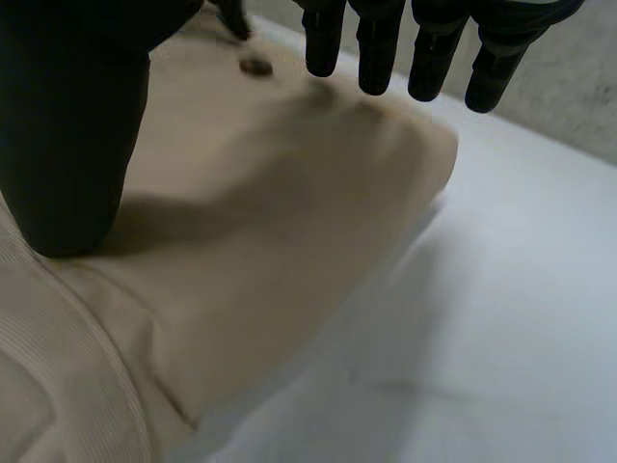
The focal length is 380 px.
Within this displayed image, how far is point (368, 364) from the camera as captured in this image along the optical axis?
0.15 metres

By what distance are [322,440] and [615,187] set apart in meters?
0.45

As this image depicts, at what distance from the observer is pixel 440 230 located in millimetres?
243

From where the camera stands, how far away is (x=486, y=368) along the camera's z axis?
16.0 cm

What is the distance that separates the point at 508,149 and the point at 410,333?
0.34 metres

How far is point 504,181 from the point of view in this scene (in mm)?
338

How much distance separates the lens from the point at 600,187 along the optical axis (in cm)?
39.6

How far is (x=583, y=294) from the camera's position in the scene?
22.2cm

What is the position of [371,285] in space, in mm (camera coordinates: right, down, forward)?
(33, 28, 186)

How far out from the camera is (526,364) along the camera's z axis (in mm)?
168

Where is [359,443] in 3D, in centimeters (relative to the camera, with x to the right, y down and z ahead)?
(1.8, 7.1, 12.4)

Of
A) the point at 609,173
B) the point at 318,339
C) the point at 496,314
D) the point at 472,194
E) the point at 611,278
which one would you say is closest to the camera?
the point at 318,339

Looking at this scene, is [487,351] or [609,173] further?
[609,173]

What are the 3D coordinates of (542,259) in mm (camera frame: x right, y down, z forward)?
(153, 20, 243)

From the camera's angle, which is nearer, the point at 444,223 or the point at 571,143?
the point at 444,223

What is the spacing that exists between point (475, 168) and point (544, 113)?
26.2cm

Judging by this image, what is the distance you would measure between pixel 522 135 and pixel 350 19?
350 mm

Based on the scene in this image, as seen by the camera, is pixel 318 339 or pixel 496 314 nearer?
pixel 318 339

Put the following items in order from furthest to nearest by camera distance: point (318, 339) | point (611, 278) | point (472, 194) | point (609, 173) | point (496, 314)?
point (609, 173) > point (472, 194) > point (611, 278) > point (496, 314) > point (318, 339)

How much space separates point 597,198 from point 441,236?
242 mm

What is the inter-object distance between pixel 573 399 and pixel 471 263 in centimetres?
8.3

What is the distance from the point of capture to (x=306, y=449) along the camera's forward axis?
0.12m

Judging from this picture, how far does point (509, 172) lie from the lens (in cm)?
36.3
